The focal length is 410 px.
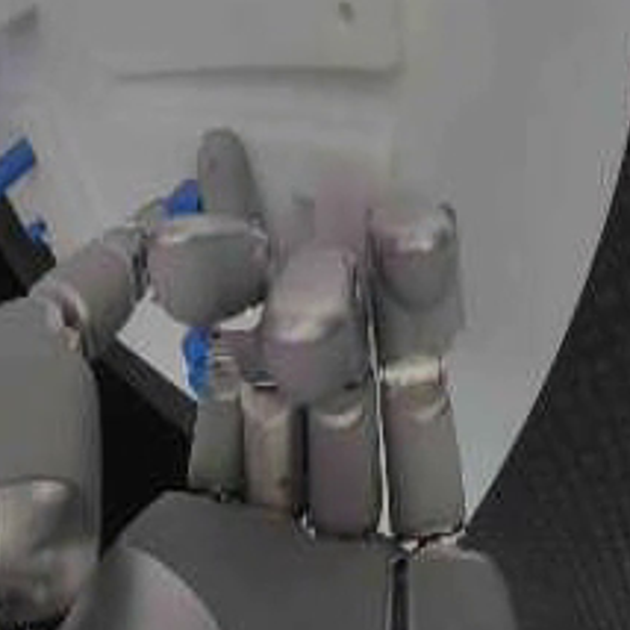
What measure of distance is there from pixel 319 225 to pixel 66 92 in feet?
0.443

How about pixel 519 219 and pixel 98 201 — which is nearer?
pixel 519 219

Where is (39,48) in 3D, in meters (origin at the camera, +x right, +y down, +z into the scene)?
(-0.123, -0.102, 0.140)

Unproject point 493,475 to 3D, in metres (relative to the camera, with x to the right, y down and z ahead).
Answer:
(0.074, 0.051, 0.158)

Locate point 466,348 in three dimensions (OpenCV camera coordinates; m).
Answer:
(0.048, 0.009, 0.127)

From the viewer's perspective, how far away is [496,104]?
0.082 meters

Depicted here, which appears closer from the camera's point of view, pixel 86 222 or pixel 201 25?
pixel 201 25

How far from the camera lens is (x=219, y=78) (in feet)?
0.361

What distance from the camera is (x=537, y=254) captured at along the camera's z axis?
0.098 m

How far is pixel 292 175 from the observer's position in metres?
0.111

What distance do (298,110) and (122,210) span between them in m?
0.125

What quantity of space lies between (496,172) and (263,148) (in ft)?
0.202

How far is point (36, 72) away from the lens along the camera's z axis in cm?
15.3

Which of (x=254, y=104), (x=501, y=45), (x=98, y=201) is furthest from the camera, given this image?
(x=98, y=201)

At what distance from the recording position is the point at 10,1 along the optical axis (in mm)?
118

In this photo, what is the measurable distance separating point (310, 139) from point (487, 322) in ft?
0.215

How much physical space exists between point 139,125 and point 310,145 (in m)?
0.077

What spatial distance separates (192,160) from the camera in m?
0.133

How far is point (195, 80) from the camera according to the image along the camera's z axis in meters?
0.114

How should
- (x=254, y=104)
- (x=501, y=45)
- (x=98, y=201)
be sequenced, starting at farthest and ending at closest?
(x=98, y=201)
(x=254, y=104)
(x=501, y=45)

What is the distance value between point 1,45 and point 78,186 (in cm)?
8.3

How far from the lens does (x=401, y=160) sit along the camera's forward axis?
0.333 ft
